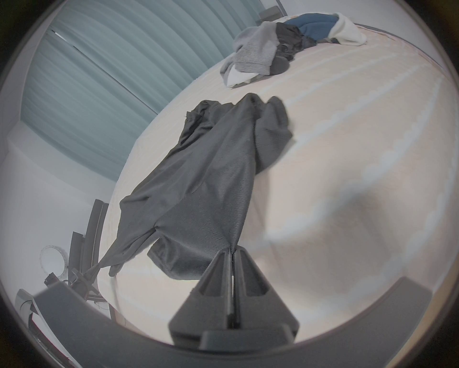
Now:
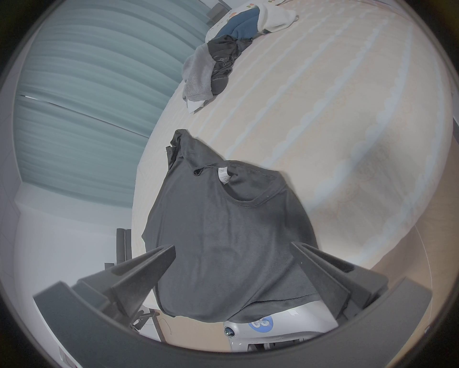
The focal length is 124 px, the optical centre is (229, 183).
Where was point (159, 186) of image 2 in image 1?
[156, 164]
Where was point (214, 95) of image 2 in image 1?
[270, 73]
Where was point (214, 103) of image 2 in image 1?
[268, 81]
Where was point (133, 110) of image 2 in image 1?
[153, 81]
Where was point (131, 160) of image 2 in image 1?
[132, 132]
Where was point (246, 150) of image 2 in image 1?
[339, 142]
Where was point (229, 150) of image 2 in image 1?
[305, 134]
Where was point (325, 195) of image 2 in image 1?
moved
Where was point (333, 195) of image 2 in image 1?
moved
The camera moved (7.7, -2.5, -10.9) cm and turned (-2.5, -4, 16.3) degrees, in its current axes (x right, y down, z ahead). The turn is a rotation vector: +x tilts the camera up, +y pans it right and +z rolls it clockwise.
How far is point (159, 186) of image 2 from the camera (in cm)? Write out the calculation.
Same point in image 1: (156, 164)
Lens distortion: too large to triangulate
Depth ≈ 46.8 cm
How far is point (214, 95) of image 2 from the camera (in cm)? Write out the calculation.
Same point in image 1: (270, 73)
Lens distortion: too large to triangulate
Depth ≈ 32.1 cm
